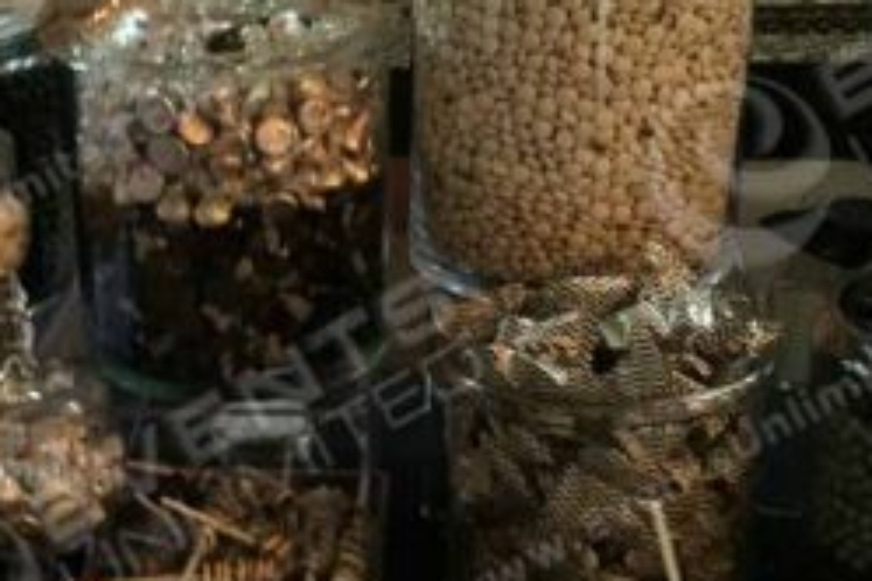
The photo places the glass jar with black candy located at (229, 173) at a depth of 1.7 m.
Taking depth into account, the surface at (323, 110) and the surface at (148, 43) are 0.1 m apart.
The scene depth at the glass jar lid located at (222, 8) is 1.8 m.
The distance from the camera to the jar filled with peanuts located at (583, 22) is 1.7 m.
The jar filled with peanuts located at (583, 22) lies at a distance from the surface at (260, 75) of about 0.2 m.
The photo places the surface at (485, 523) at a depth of 1.6 m.
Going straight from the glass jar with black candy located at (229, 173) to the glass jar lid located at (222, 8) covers 0.1 m.
